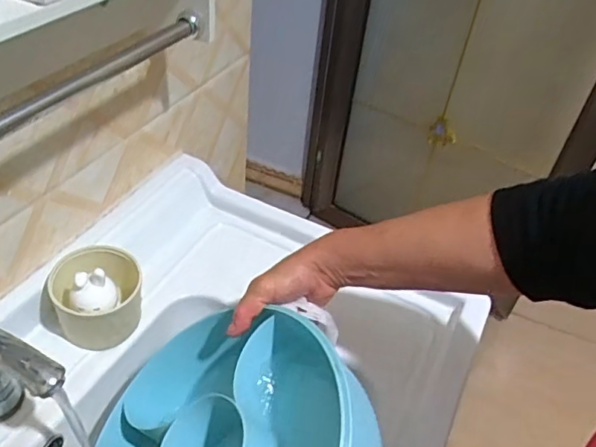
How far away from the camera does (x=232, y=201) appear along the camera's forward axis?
744 mm

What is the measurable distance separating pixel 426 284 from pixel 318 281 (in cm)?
9.5

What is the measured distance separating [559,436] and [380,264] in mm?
1177

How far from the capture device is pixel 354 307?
654mm

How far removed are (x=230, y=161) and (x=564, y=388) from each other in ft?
3.523

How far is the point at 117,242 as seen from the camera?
0.627 m

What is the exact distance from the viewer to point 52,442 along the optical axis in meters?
0.497

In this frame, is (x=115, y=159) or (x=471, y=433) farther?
(x=471, y=433)

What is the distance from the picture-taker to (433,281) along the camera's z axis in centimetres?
47.1

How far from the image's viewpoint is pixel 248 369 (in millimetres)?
478

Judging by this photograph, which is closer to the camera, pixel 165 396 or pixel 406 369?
pixel 165 396

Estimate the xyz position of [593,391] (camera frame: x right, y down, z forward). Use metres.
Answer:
(0.730, 0.420, 1.439)

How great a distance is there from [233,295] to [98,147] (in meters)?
0.243

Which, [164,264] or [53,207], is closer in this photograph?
[53,207]

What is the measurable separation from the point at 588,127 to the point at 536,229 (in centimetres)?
101.9

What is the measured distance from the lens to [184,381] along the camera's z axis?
0.543 metres

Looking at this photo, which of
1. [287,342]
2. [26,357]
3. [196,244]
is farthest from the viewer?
[196,244]

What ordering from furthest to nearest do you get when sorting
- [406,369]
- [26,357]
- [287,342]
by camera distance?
1. [406,369]
2. [287,342]
3. [26,357]

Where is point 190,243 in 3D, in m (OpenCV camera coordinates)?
(-0.146, 0.028, 0.693)

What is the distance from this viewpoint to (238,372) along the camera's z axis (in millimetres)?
472

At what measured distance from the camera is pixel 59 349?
0.564m

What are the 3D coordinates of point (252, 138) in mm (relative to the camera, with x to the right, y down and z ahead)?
(-168, -310, 1881)

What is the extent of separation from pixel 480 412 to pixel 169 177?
1.087m
